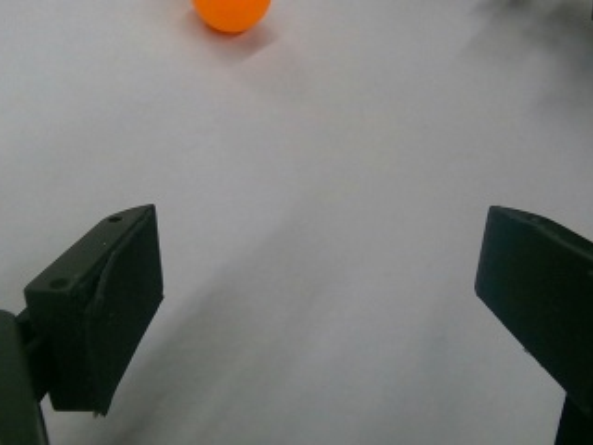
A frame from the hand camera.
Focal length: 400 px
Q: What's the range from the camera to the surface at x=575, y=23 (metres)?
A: About 0.315 m.
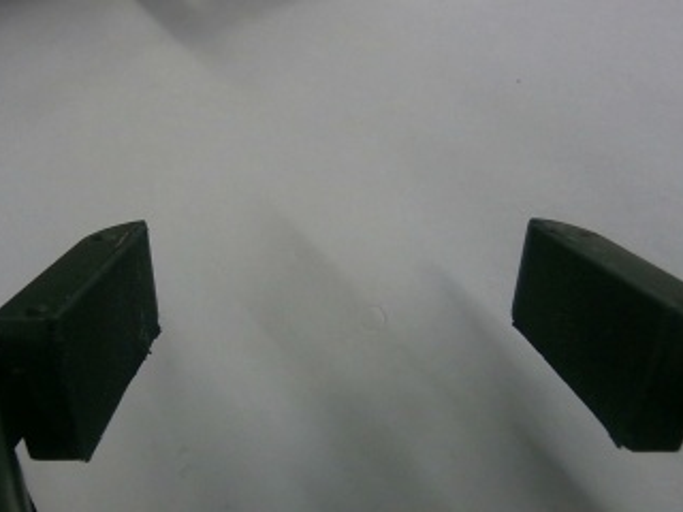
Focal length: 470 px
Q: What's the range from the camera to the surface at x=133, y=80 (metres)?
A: About 0.172 m.
